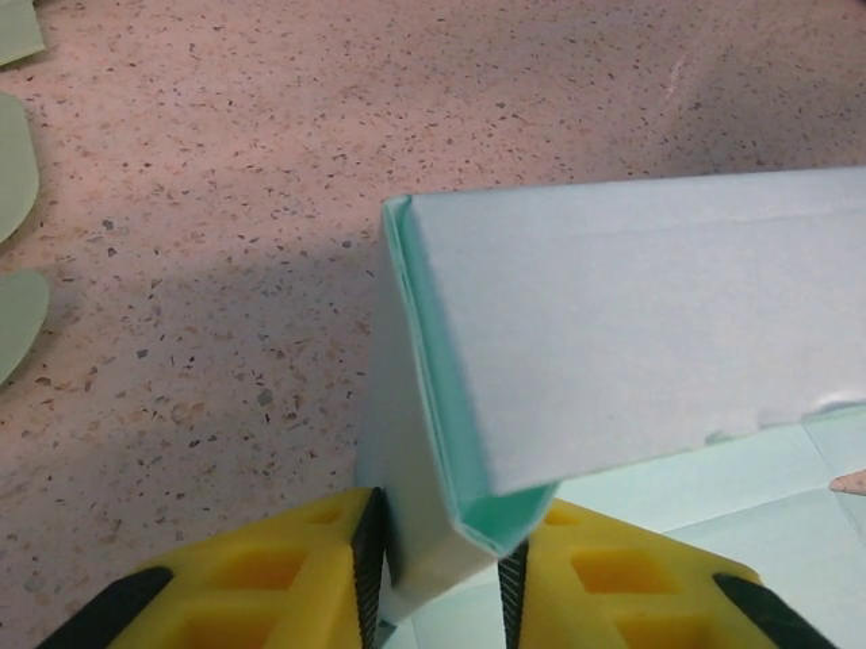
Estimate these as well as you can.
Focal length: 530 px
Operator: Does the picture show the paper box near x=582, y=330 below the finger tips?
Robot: No.
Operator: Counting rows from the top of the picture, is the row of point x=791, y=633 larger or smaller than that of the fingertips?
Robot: The row number is larger for point x=791, y=633.
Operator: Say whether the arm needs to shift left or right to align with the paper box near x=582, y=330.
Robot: The answer is right.
